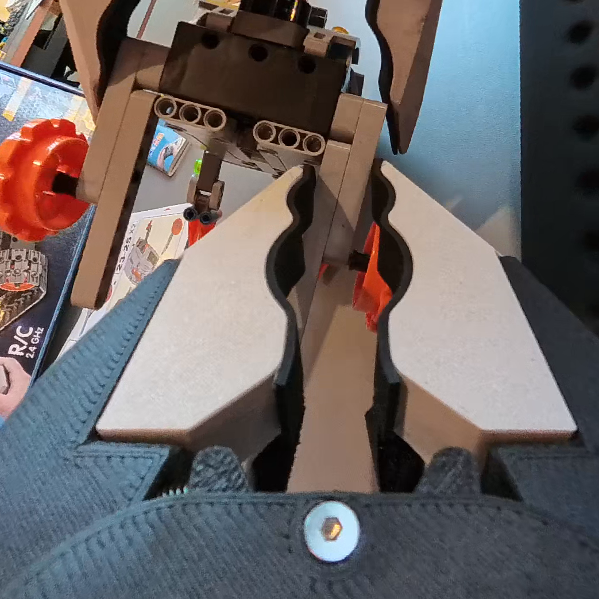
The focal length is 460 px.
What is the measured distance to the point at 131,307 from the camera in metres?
0.09

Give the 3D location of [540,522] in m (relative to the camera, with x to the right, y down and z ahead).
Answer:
(0.027, 0.023, 0.054)

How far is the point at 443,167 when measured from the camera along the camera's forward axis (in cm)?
20.5

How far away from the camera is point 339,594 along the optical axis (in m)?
0.05

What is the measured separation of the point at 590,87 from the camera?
0.14 m

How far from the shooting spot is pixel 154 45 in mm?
140

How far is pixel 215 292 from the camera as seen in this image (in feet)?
0.29

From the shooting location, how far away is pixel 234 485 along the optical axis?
0.211 feet

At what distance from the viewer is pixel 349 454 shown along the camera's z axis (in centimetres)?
20.6

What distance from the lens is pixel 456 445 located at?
0.07 meters
